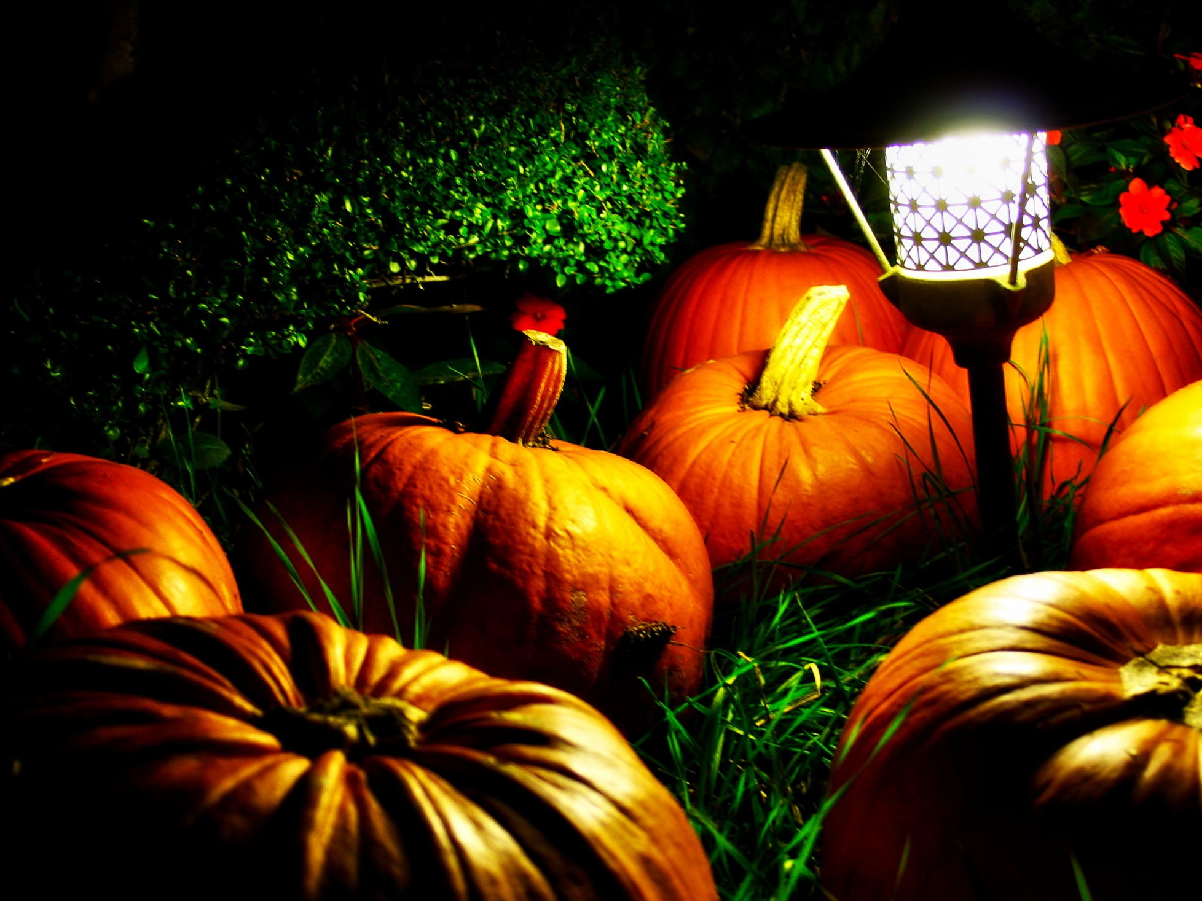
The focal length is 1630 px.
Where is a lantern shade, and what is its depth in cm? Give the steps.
Pixel: (966, 86)
Opposite edges: (745, 124), (1183, 77)
Size in the image = √((1183 - 745)² + (124 - 77)²) = 441 px
Actual size ≈ 26.6 cm
Distance from the camera = focal length × actual size / size in the image = 1630 × 26.6 / 441 = 98.3 cm
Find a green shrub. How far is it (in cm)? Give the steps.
Pixel: (362, 225)
Opposite edges: (36, 352), (649, 107)
Size in the image = √((649 - 36)² + (352 - 107)²) = 660 px
Actual size ≈ 45.5 cm
Distance from the camera = focal length × actual size / size in the image = 1630 × 45.5 / 660 = 112.4 cm
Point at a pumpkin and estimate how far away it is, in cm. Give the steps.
Pixel: (503, 548)
Opposite edges: (272, 487), (706, 610)
Size in the image = √((706 - 272)² + (610 - 487)²) = 451 px
Actual size ≈ 27.3 cm
Distance from the camera = focal length × actual size / size in the image = 1630 × 27.3 / 451 = 98.7 cm
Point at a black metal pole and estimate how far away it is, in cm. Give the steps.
Pixel: (992, 460)
Opposite edges: (985, 363), (1000, 556)
Size in the image = √((1000 - 985)² + (556 - 363)²) = 194 px
Actual size ≈ 13.6 cm
Distance from the camera = focal length × actual size / size in the image = 1630 × 13.6 / 194 = 114.3 cm
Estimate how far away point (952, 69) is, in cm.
98.8
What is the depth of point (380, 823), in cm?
66.0
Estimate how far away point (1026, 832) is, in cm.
75.7
